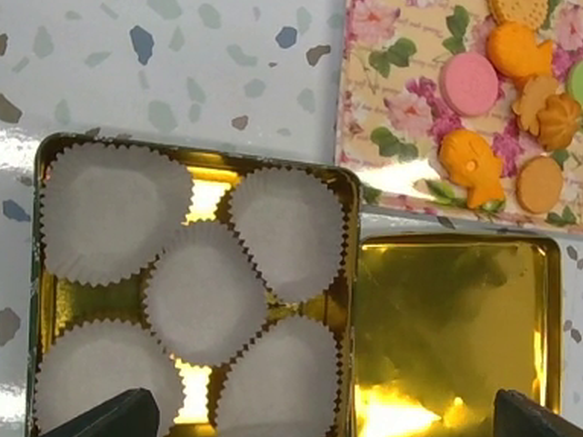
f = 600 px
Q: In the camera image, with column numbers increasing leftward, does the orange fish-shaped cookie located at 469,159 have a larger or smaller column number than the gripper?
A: smaller
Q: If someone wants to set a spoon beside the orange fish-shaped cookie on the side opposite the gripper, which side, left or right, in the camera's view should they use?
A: right
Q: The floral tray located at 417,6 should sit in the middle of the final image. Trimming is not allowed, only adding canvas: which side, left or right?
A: right
